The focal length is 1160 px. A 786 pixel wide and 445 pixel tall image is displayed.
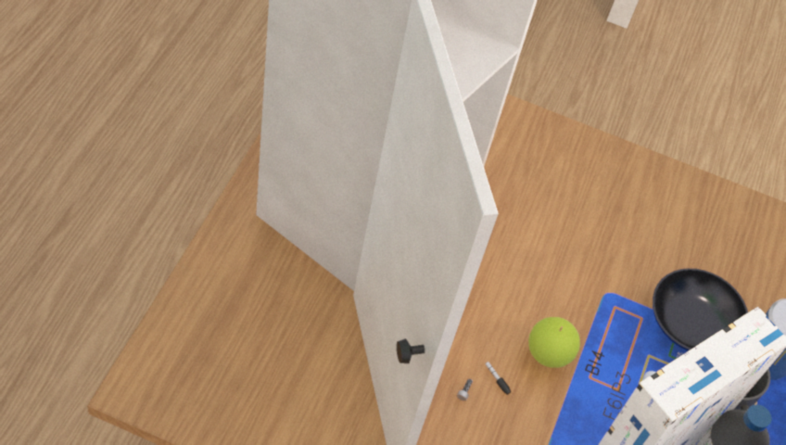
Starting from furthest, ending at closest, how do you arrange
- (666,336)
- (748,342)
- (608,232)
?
1. (608,232)
2. (666,336)
3. (748,342)

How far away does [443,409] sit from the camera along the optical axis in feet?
5.109

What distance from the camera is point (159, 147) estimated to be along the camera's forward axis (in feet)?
8.833

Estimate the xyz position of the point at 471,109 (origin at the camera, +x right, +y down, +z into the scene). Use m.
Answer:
(0.113, -0.163, 1.681)

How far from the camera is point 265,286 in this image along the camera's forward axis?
1.629 m

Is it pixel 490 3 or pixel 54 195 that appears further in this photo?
pixel 54 195

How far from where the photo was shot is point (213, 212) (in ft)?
5.541

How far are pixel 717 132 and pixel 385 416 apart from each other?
5.695ft

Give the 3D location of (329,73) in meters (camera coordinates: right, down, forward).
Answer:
(-0.074, -0.173, 1.355)

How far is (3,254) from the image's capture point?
8.129 feet

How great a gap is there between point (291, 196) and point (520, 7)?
0.399 metres

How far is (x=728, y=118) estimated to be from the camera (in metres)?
2.982

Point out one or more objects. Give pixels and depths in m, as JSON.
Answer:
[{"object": "bowl", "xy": [695, 306], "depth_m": 1.700}]

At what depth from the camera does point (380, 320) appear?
4.833 ft

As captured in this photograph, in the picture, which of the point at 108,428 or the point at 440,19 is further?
the point at 108,428

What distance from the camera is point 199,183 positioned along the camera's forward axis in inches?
104.34

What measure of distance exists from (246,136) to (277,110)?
128.0 cm

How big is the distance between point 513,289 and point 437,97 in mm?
623
